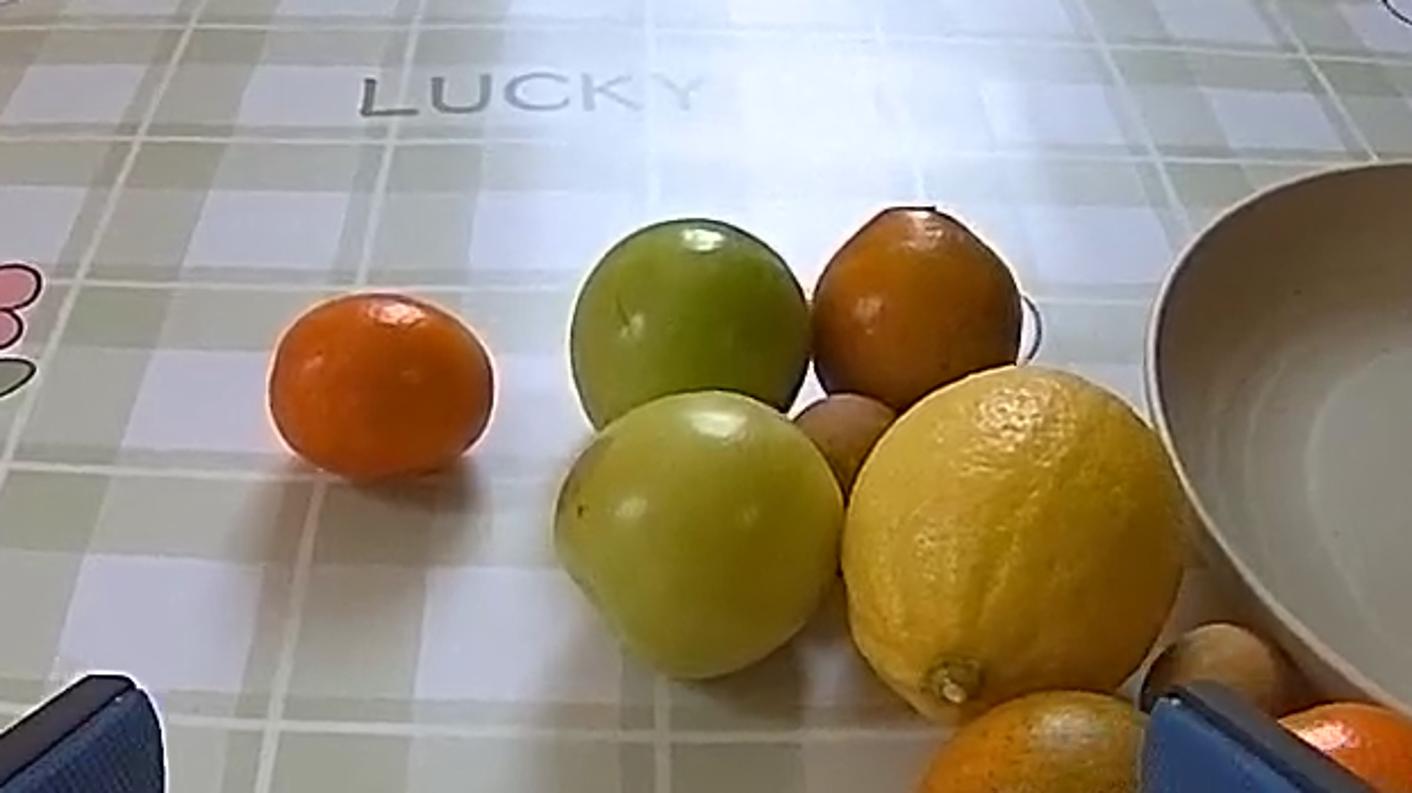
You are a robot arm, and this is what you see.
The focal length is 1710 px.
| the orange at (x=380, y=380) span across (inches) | 1.6 |
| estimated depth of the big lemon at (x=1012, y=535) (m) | 0.248 |
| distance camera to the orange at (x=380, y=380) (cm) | 30.7 |
